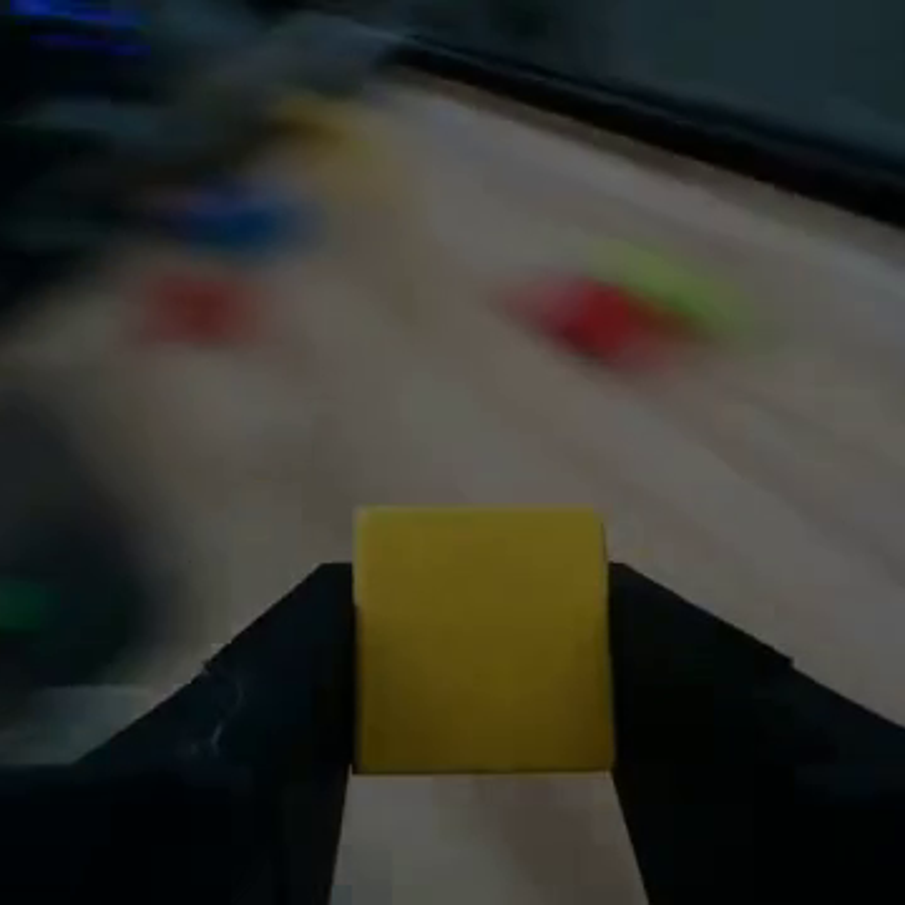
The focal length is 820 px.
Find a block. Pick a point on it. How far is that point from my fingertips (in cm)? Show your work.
Where the fingertips would meet: pixel (477, 593), depth ≈ 10.9 cm
Block: pixel (478, 579), depth ≈ 9.4 cm
Ahead = object depth - fingertip depth = 9.4 - 10.9 = -1.5 cm
Right of the fingertips ≈ -0.1 cm
Down from the fingertips ≈ -0.4 cm
Straight-line distance = sqrt(ahead^2 + right^2 + down^2) = sqrt((-1.5)^2 + (-0.1)^2 + (-0.4)^2) = 1.6 cm
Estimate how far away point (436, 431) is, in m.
0.374
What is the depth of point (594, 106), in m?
0.506
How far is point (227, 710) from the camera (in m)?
0.066
